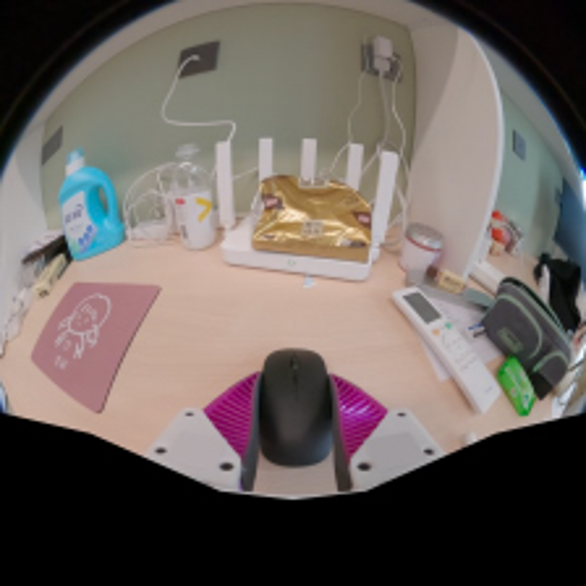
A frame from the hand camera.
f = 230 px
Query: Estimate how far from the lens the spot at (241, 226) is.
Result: About 368 millimeters
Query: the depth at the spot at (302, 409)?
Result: About 121 millimeters
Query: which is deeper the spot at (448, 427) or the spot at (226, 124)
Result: The spot at (226, 124)
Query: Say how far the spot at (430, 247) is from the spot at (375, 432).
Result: About 305 millimeters
